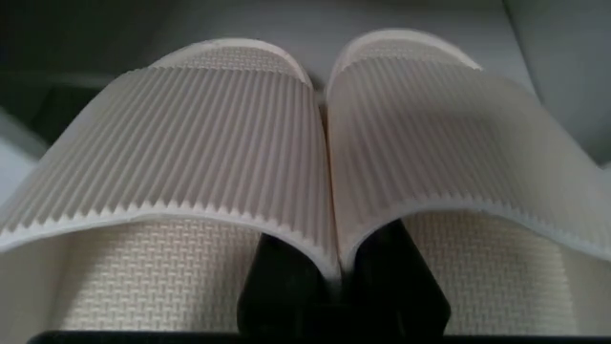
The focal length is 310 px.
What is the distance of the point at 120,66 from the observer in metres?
0.219

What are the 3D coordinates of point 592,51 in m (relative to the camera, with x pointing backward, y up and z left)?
(-0.165, 0.063, -0.152)

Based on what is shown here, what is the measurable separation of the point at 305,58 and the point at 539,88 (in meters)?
0.157

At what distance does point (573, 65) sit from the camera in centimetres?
17.6

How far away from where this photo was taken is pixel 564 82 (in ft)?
0.594

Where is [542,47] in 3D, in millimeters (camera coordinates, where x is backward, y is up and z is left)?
(-204, 81, -157)

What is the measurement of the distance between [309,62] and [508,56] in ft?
0.504

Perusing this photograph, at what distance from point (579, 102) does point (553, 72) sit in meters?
0.033

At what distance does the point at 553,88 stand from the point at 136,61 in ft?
0.889

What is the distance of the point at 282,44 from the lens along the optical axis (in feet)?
0.725

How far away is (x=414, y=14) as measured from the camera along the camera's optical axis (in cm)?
24.0

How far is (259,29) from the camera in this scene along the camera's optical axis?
22.2cm

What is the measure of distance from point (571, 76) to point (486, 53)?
76mm

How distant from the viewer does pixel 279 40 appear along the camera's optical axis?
22.1cm

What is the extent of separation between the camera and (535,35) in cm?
21.3

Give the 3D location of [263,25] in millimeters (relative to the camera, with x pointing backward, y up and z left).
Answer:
(-222, 103, 29)

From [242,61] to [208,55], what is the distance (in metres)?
0.017

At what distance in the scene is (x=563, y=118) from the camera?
7.12 inches
